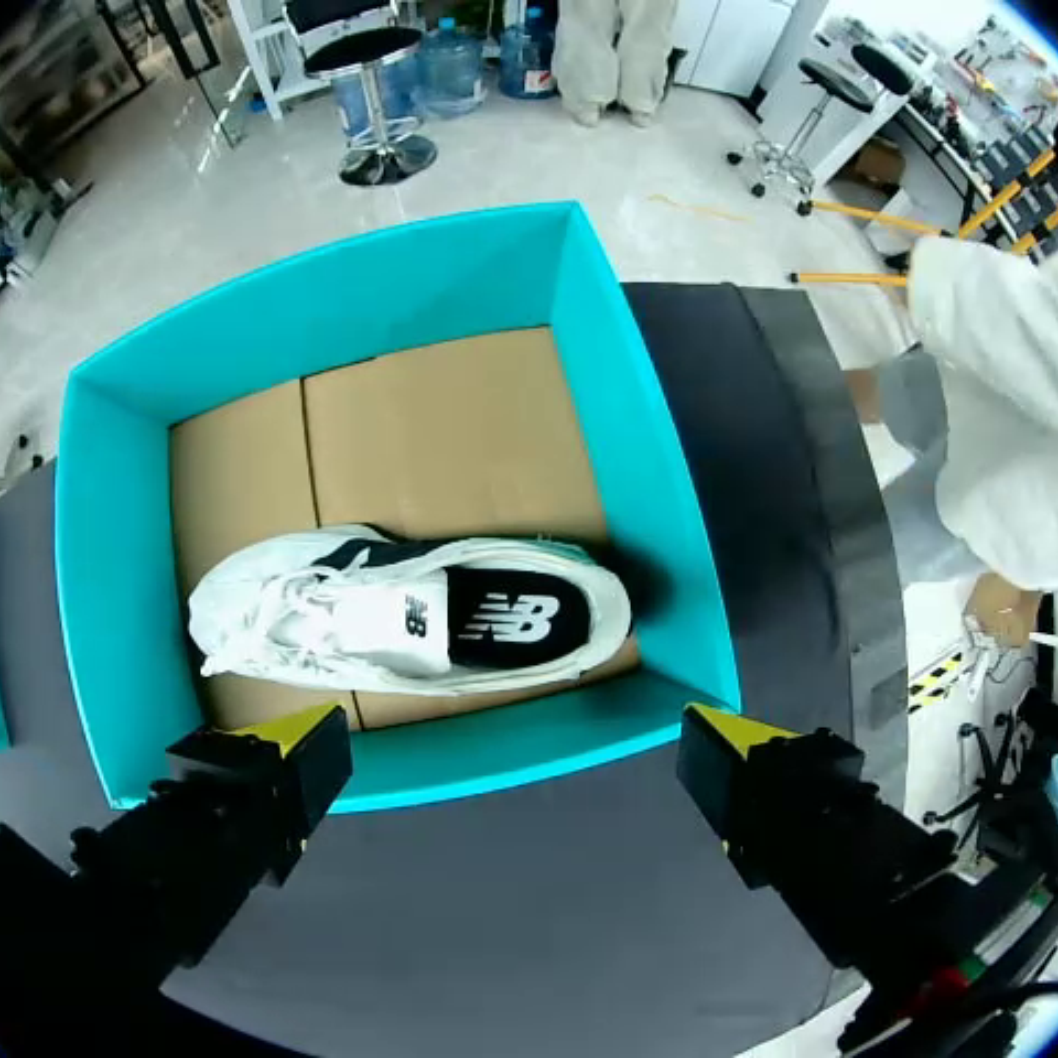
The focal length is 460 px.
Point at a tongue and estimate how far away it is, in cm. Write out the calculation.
Location: (391, 627)
Opposite edges: (388, 585), (392, 671)
Apparent size = sqrt((392 - 388)^2 + (671 - 585)^2) = 86 px
Physical size: about 4.5 cm
Depth = focal length * physical size / apparent size = 460 * 4.5 / 86 = 24.1 cm
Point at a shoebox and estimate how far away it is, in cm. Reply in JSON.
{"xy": [441, 375], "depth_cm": 34.2}
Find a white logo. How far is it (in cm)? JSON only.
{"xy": [514, 622], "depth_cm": 27.8}
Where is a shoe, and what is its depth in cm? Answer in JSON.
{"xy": [342, 607], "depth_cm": 23.2}
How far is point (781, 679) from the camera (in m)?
0.335
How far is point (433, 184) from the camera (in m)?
1.279
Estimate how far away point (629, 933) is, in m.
0.302
